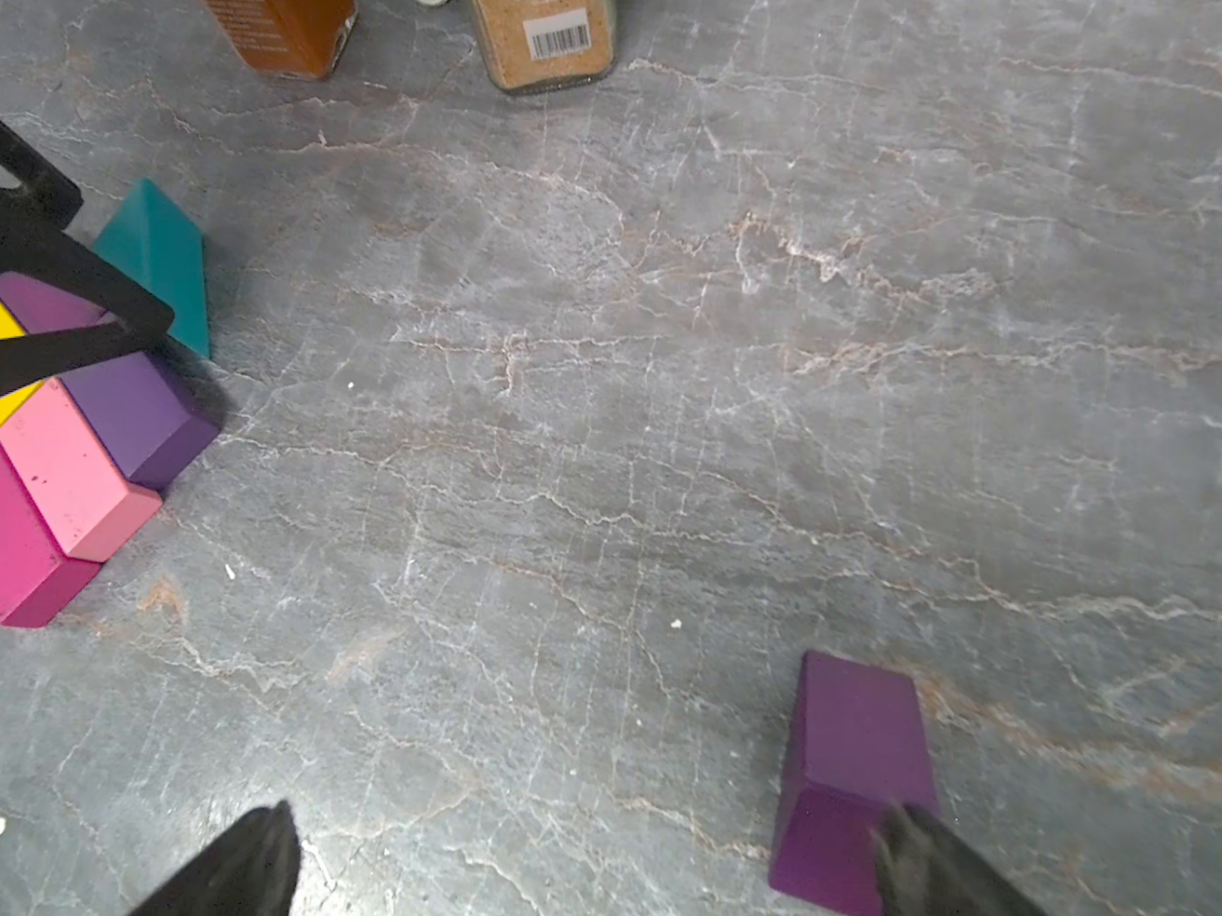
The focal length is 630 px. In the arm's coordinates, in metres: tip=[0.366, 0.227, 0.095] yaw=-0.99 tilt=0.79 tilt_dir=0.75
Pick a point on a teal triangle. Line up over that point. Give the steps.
Teal triangle: at (149, 240)
Spot straight below the gripper: (640, 776)
Offset right in the picture ~ -0.166 m
Offset up in the picture ~ 0.162 m
Picture right, in the arm's axes = (cos(yaw), sin(yaw)) = (cos(-0.99), sin(-0.99)) = (0.549, -0.836)
Picture up, in the arm's axes = (-sin(yaw), cos(yaw)) = (0.836, 0.549)
Move = offset right * picture right + offset up * picture up = -0.166 * (0.549, -0.836) + 0.162 * (0.836, 0.549) = (0.044, 0.228) m
New position = tip + move = (0.366, 0.227) + (0.044, 0.228) = (0.410, 0.455) m
Length of the move = sqrt(0.044**2 + 0.228**2) = 0.232 m
Already lined up (within 0.02 m)? 0.232 >= 0.02, so no
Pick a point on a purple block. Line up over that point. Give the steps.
Purple block: at (856, 756)
Spot straight below the gripper: (640, 776)
Offset right in the picture ~ 0.054 m
Offset up in the picture ~ 0.008 m
Picture right, in the arm's axes = (cos(yaw), sin(yaw)) = (cos(-0.99), sin(-0.99)) = (0.549, -0.836)
Picture up, in the arm's axes = (-sin(yaw), cos(yaw)) = (0.836, 0.549)
Move = offset right * picture right + offset up * picture up = 0.054 * (0.549, -0.836) + 0.008 * (0.836, 0.549) = (0.036, -0.041) m
New position = tip + move = (0.366, 0.227) + (0.036, -0.041) = (0.402, 0.186) m
Length of the move = sqrt(0.036**2 + (-0.041)**2) = 0.055 m
Already lined up (within 0.02 m)? 0.055 >= 0.02, so no
